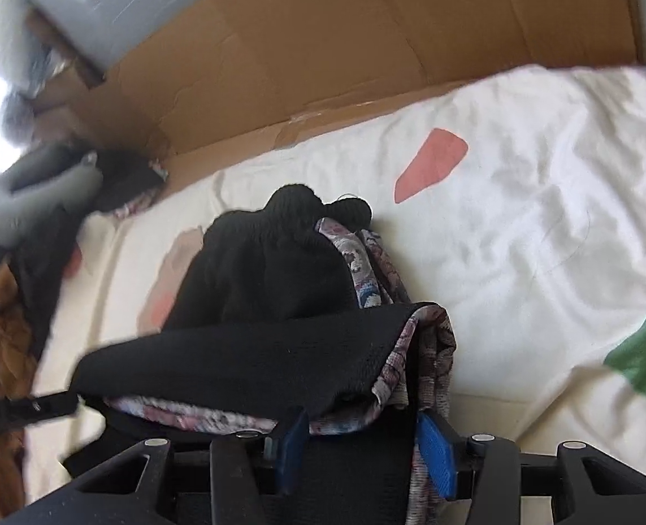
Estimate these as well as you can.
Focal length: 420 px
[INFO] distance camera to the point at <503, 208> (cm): 26.5
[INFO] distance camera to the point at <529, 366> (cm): 19.6
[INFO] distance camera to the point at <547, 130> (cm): 27.2
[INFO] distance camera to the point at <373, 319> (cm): 15.8
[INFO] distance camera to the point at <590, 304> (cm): 19.0
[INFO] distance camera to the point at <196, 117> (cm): 64.7
